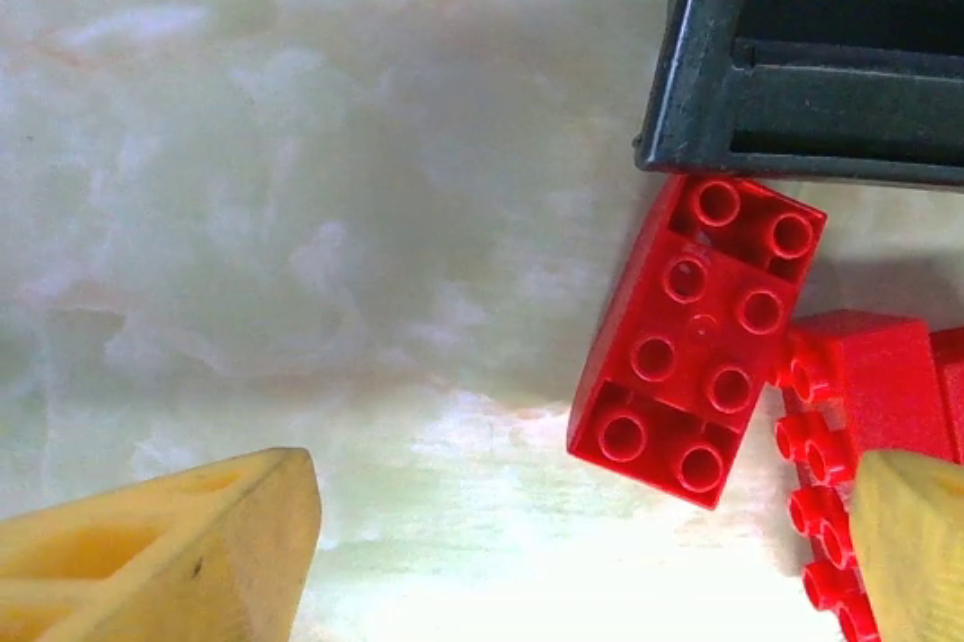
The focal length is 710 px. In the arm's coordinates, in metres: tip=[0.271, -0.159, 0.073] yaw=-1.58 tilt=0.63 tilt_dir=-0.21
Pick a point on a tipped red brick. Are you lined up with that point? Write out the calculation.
Tipped red brick: pixel (880, 392)
Spot straight below the gripper: (545, 384)
Offset right in the picture ≈ 0.059 m
Offset up in the picture ≈ 0.003 m
Picture right, in the arm's axes = (cos(yaw), sin(yaw)) = (cos(-1.58), sin(-1.58)) = (-0.009, -1.000)
Picture up, in the arm's axes = (-sin(yaw), cos(yaw)) = (1.000, -0.009)
Move = offset right × picture right + offset up × picture up = 0.059 × (-0.009, -1.000) + 0.003 × (1.000, -0.009) = (0.002, -0.059) m
New position = tip + move = (0.271, -0.159) + (0.002, -0.059) = (0.273, -0.218) m
Distance to move = √(0.002² + (-0.059)²) = 0.059 m
Lined up (within 0.02 m)? 0.059 ≥ 0.02, so no
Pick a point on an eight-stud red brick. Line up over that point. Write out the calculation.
Eight-stud red brick: pixel (698, 338)
Spot straight below the gripper: (545, 384)
Offset right in the picture ≈ 0.028 m
Offset up in the picture ≈ 0.011 m
Picture right, in the arm's axes = (cos(yaw), sin(yaw)) = (cos(-1.58), sin(-1.58)) = (-0.009, -1.000)
Picture up, in the arm's axes = (-sin(yaw), cos(yaw)) = (1.000, -0.009)
Move = offset right × picture right + offset up × picture up = 0.028 × (-0.009, -1.000) + 0.011 × (1.000, -0.009) = (0.011, -0.028) m
New position = tip + move = (0.271, -0.159) + (0.011, -0.028) = (0.282, -0.187) m
Distance to move = √(0.011² + (-0.028)²) = 0.030 m
Lined up to begin with (within 0.02 m)? 0.030 ≥ 0.02, so no
